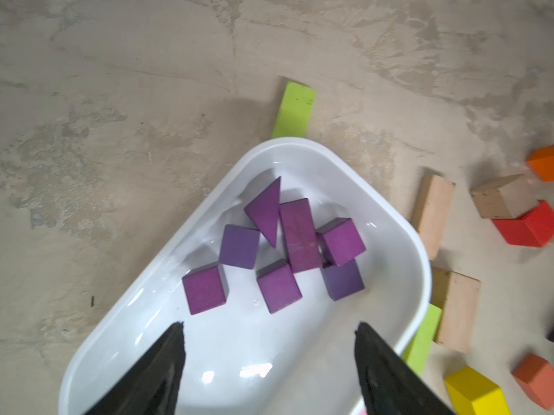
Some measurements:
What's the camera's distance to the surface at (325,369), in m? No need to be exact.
0.19 metres
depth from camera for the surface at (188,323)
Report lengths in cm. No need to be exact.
21 centimetres
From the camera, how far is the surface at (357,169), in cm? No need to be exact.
24 centimetres
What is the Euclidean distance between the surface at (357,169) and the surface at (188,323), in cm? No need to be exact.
21 centimetres
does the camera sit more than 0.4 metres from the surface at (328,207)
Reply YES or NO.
NO
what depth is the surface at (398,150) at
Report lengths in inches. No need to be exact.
10 inches
